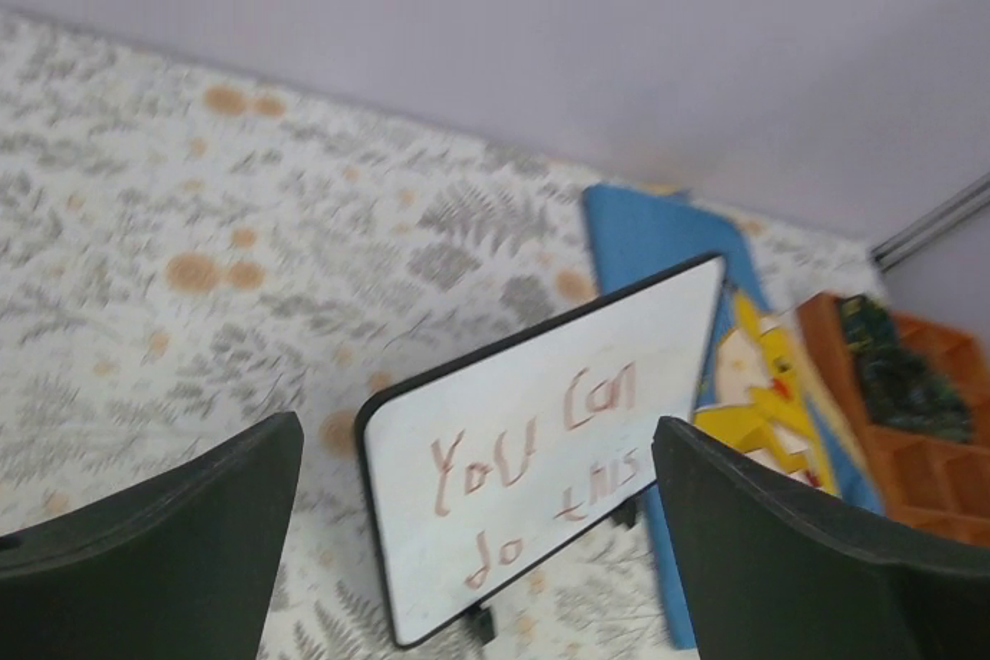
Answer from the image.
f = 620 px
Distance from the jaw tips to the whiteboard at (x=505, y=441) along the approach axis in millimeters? around 115mm
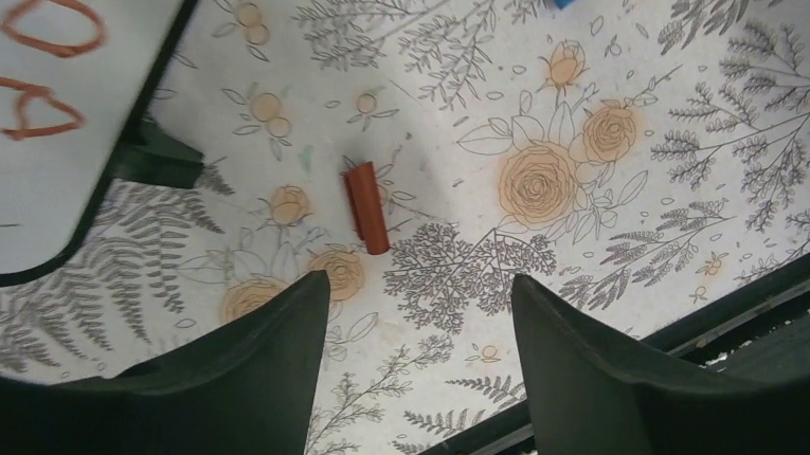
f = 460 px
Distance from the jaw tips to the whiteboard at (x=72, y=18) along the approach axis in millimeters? around 51mm
